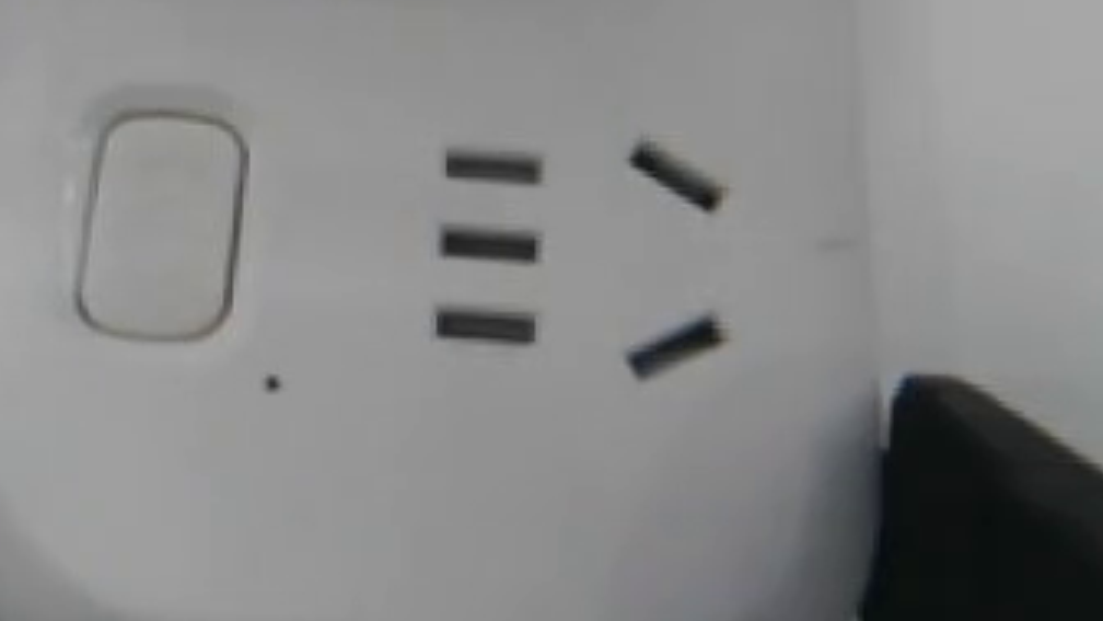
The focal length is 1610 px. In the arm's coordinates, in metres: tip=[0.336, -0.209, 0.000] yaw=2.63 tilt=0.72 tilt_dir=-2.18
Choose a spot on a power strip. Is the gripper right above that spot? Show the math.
Power strip: pixel (428, 504)
Spot straight below the gripper: (410, 569)
Offset right in the picture ~ -0.001 m
Offset up in the picture ~ 0.002 m
Picture right, in the arm's axes = (cos(yaw), sin(yaw)) = (cos(2.63), sin(2.63)) = (-0.872, 0.490)
Picture up, in the arm's axes = (-sin(yaw), cos(yaw)) = (-0.490, -0.872)
Move = offset right * picture right + offset up * picture up = -0.001 * (-0.872, 0.490) + 0.002 * (-0.490, -0.872) = (0.000, -0.002) m
New position = tip + move = (0.336, -0.209) + (0.000, -0.002) = (0.336, -0.211) m
Length of the move = sqrt(0.000**2 + (-0.002)**2) = 0.002 m
Lined up (within 0.02 m)? 0.002 < 0.02, so yes
